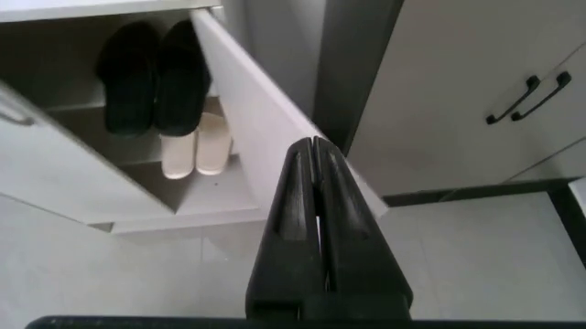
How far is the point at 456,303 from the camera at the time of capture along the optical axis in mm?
1032

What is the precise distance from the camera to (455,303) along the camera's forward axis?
103.2 cm

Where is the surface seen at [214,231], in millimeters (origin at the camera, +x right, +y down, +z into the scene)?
(-293, 265, 1148)

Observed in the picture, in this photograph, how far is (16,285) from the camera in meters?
1.10

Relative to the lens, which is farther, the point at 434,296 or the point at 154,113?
the point at 434,296

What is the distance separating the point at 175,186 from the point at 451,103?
0.84 metres

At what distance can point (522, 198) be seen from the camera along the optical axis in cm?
119.3

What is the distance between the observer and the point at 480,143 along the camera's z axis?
25.98 inches

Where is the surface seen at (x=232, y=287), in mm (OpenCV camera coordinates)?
(-212, 449, 1073)

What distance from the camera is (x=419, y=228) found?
1.16 meters

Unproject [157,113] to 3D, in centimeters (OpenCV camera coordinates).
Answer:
(-23.2, -8.5, 51.7)

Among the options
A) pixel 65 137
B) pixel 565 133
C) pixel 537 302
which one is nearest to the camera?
pixel 65 137

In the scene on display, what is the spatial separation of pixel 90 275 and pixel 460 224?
1418 mm

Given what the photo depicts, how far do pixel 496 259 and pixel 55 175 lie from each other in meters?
1.36

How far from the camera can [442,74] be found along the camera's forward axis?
441 mm

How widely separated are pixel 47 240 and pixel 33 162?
897 mm

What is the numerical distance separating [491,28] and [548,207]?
1151 mm

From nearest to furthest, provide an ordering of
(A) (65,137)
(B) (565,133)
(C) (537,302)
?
(A) (65,137)
(B) (565,133)
(C) (537,302)

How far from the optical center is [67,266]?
1.12 m

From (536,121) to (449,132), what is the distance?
0.631ft

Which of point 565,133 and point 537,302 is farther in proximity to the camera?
point 537,302

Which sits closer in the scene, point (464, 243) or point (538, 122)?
point (538, 122)

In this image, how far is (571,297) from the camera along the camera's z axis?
1.04 meters
